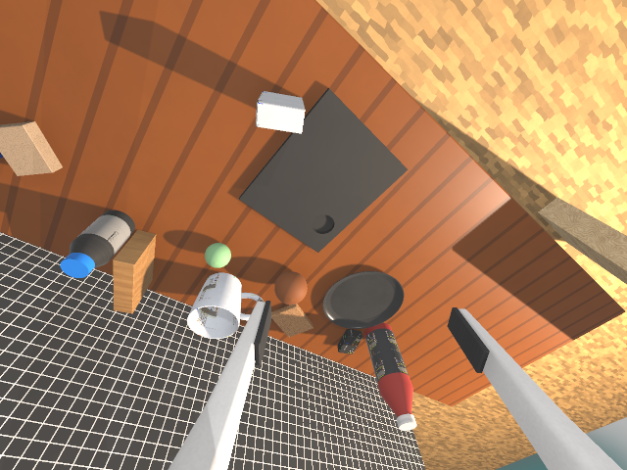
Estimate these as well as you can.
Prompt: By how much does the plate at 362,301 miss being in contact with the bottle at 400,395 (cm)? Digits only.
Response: 0.9

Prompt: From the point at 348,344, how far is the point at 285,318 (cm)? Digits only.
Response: 15.5

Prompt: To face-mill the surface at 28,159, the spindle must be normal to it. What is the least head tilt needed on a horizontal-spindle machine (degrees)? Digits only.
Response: 90

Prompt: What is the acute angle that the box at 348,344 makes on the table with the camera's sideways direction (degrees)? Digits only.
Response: 73

